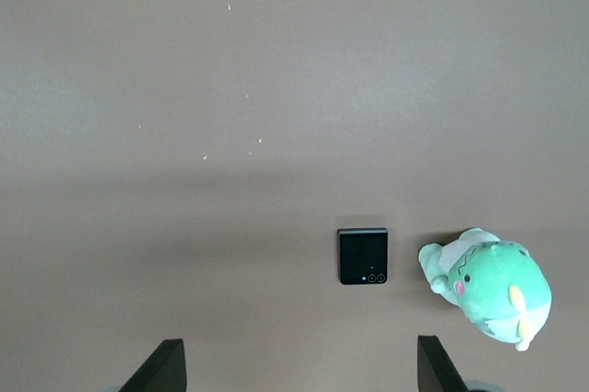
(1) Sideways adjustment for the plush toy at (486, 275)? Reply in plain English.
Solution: Seen from the wrist camera, the plush toy at (486, 275) is offset from the fingertips by 7.2 inches to the right.
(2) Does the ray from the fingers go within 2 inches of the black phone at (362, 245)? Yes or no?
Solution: no
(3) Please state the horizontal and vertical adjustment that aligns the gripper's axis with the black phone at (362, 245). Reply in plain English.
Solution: The sideways and vertical offset from the gripper's axis to the black phone at (362, 245) is 2.5 inches to the right and 2.0 inches down.
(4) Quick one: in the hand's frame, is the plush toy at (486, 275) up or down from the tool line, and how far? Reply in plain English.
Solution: The gripper's vertical error to the plush toy at (486, 275), expressed in its own frame, is 1.9 inches down.
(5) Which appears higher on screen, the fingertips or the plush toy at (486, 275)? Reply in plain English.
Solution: In the image, the plush toy at (486, 275) appears higher than the fingertips.
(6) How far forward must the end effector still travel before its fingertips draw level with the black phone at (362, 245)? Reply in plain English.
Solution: Along where the gripper points, the separation between its tips and the black phone at (362, 245) is 15.8 inches.
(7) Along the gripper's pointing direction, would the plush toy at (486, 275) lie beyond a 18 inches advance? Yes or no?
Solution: no
